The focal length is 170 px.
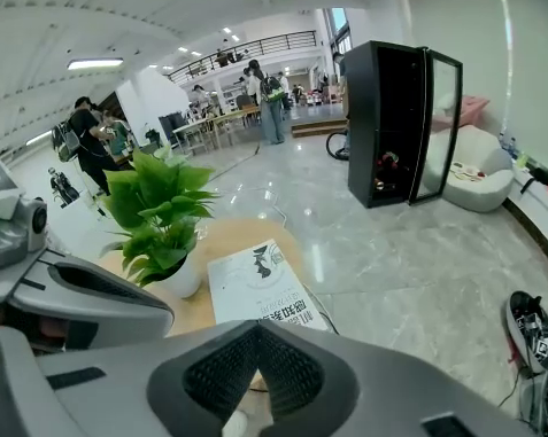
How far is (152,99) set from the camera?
3.754 m

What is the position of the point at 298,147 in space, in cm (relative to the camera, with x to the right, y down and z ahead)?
(40.1, -116.7, 275.7)

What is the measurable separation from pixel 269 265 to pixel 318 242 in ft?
2.377

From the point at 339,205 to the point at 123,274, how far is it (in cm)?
137.5

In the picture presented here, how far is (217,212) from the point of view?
1.580 m

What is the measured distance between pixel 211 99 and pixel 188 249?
5.655m

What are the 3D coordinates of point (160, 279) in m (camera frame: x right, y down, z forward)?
(-0.232, 0.122, 0.298)

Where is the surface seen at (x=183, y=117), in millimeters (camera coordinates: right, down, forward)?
(-2686, -3135, 4517)

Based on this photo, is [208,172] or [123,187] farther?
[208,172]

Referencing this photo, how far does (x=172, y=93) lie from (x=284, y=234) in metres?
6.314

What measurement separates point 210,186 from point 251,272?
78.94 inches

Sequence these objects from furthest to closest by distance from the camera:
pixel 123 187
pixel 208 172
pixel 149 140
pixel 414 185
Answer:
pixel 149 140 → pixel 414 185 → pixel 208 172 → pixel 123 187

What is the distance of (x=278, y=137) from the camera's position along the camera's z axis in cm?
326.8

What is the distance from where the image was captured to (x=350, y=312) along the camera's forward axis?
679mm

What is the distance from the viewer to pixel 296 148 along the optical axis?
2.716 m

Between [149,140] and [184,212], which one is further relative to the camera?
[149,140]

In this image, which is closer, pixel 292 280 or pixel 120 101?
pixel 292 280

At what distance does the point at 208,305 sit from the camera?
1.151 ft

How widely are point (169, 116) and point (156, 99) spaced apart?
670mm

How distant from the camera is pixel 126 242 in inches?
9.89

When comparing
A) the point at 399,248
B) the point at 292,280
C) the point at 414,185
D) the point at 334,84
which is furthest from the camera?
the point at 334,84

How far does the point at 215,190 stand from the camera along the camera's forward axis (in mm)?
1998

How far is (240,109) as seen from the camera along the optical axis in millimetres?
3510
